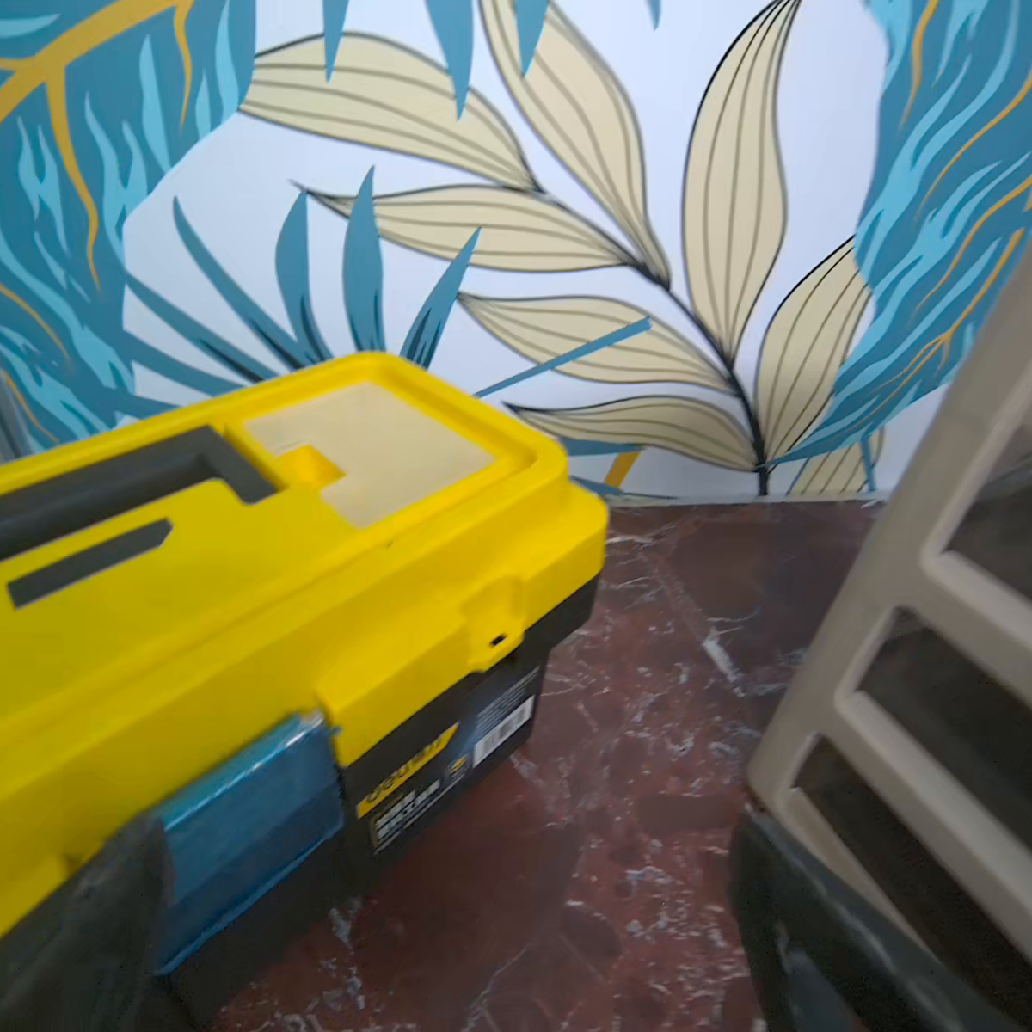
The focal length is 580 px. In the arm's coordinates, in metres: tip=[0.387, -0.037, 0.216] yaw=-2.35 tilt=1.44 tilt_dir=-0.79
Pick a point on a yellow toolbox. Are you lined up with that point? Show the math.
Yellow toolbox: at (70, 626)
Spot straight below the gripper: (441, 915)
Gap right in the image ≈ -0.104 m
Gap up in the image ≈ 0.067 m
Image right, in the arm's axes = (cos(yaw), sin(yaw)) = (cos(-2.35), sin(-2.35)) = (-0.703, -0.711)
Image up, in the arm's axes = (-sin(yaw), cos(yaw)) = (0.711, -0.703)
Move = gap right * image right + gap up * image up = -0.104 * (-0.703, -0.711) + 0.067 * (0.711, -0.703) = (0.121, 0.027) m
New position = tip + move = (0.387, -0.037) + (0.121, 0.027) = (0.508, -0.010) m
Length of the move = sqrt(0.121^2 + 0.027^2) = 0.124 m
Lined up (within 0.02 m)? 0.124 >= 0.02, so no
